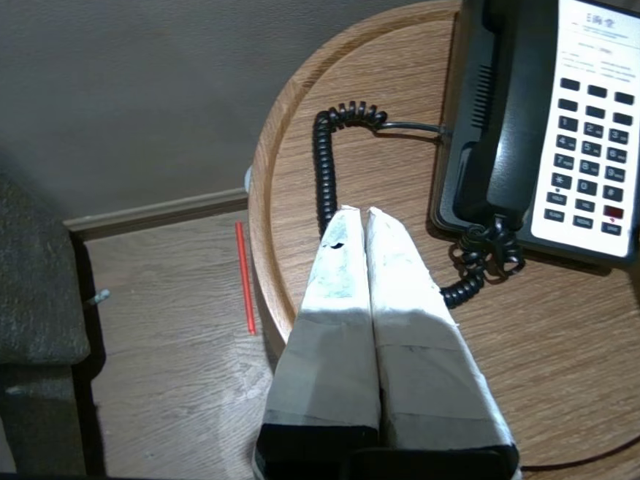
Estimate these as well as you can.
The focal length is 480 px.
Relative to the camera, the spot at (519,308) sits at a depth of 35.0 cm.
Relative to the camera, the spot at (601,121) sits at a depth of 35.1 cm.
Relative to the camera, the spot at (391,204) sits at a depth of 36.7 cm.
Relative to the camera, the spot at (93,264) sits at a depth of 94.2 cm.
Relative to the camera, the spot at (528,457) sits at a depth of 32.1 cm.
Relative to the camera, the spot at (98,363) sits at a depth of 86.4 cm.
